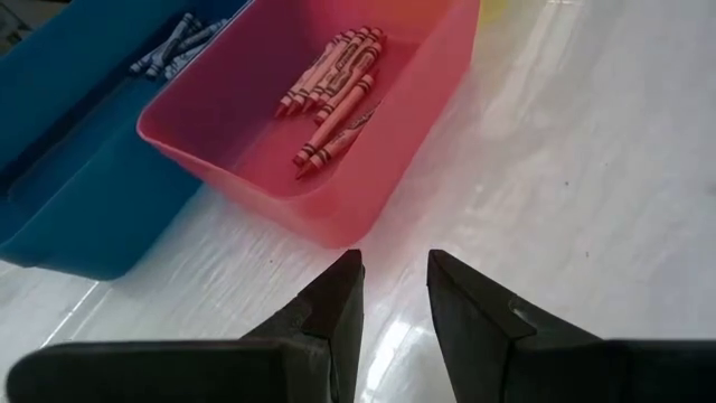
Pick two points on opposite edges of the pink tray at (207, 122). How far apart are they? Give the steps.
Real size ≈ 13.3 cm
Edge pixels: (231, 25), (421, 140)
Apparent size = √((421 − 231)² + (140 − 25)²) = 222 px
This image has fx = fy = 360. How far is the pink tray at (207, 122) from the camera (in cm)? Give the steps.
Distance = focal length × real size / apparent size = 360 × 13.3 / 222 = 21.6 cm
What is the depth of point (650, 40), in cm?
22.4
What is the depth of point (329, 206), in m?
0.15
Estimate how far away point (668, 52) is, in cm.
21.7
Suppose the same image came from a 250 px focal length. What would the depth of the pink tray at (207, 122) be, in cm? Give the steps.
Distance = focal length × real size / apparent size = 250 × 13.3 / 222 = 15.0 cm
